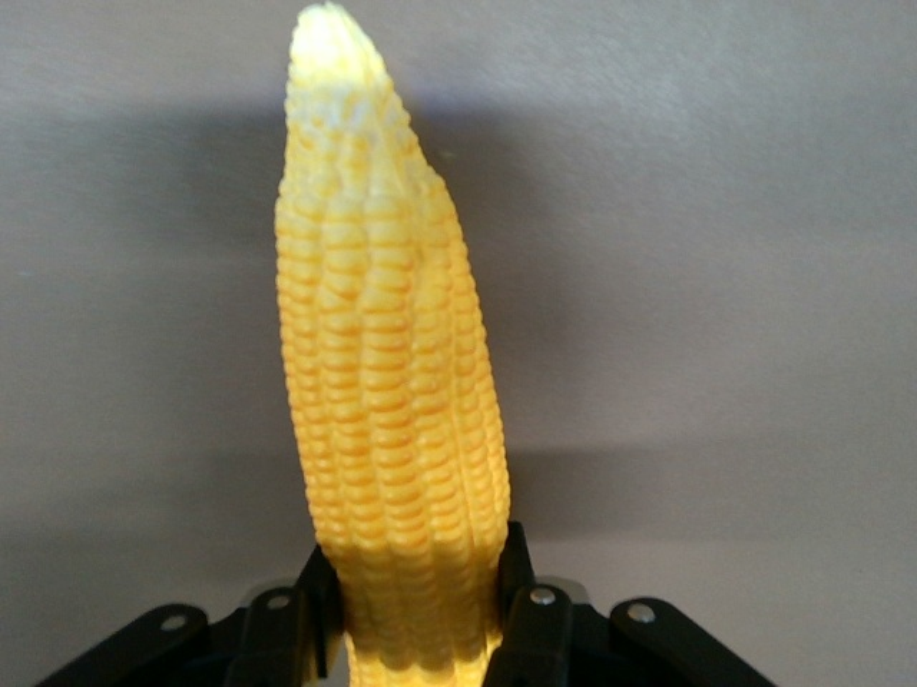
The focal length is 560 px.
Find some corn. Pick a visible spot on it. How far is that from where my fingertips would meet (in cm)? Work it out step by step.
Where the fingertips would meet: pixel (425, 547), depth ≈ 16.4 cm
Corn: pixel (387, 364), depth ≈ 10.6 cm
Ahead = object depth - fingertip depth = 10.6 - 16.4 = -5.8 cm
Right of the fingertips ≈ -0.3 cm
Down from the fingertips ≈ -5.6 cm
Total distance = √(ahead² + right² + down²) = √((-5.8)² + (-0.3)² + (-5.6)²) = 8.1 cm
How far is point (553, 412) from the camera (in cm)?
15.4
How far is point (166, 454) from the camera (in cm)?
16.1
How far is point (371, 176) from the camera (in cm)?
10.0
